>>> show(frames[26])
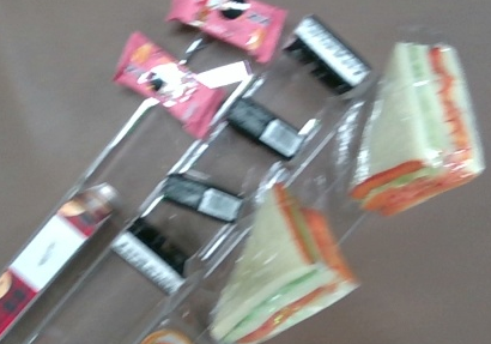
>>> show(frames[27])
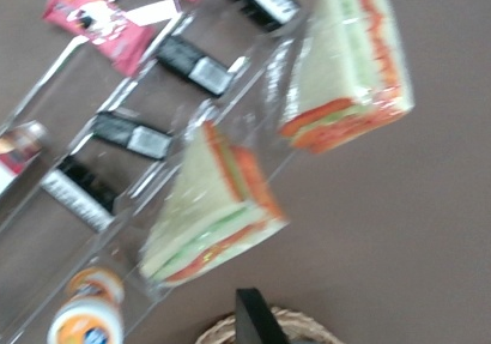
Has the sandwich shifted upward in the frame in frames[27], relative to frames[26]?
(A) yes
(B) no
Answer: A
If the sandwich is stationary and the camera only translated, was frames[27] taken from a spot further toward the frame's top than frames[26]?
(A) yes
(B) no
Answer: B
